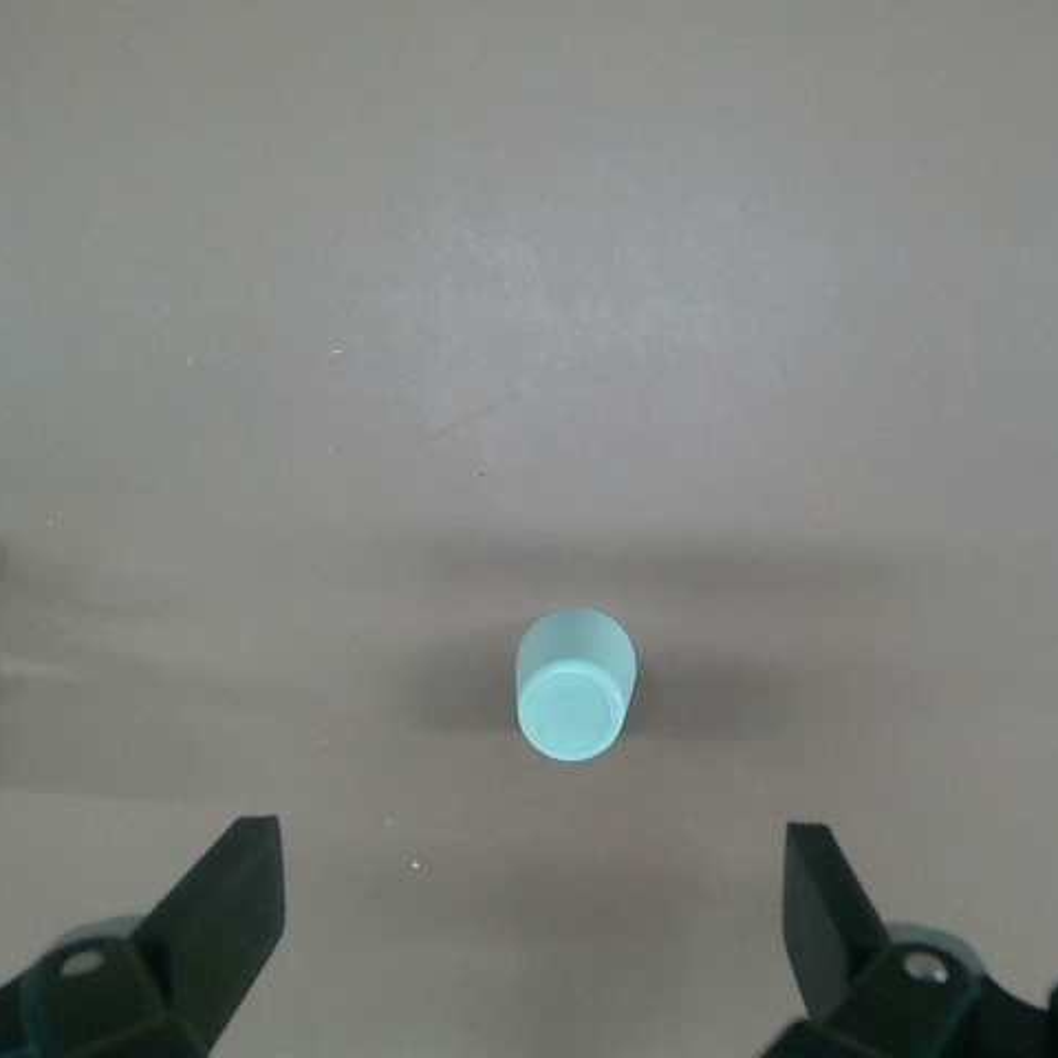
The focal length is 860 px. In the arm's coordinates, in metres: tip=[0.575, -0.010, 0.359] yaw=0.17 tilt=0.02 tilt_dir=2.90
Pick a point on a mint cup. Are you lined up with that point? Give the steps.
Mint cup: pixel (576, 662)
Going straight down, the gripper lands at: (585, 566)
Error right in the picture ≈ -0.003 m
Error up in the picture ≈ -0.038 m
Picture right, in the arm's axes = (cos(yaw), sin(yaw)) = (cos(0.17), sin(0.17)) = (0.986, 0.169)
Picture up, in the arm's axes = (-sin(yaw), cos(yaw)) = (-0.169, 0.986)
Move = error right × picture right + error up × picture up = -0.003 × (0.986, 0.169) + (-0.038) × (-0.169, 0.986) = (0.003, -0.038) m
New position = tip + move = (0.575, -0.010) + (0.003, -0.038) = (0.578, -0.048) m
Distance to move = √(0.003² + (-0.038)²) = 0.038 m
Lined up (within 0.02 m)? 0.038 ≥ 0.02, so no
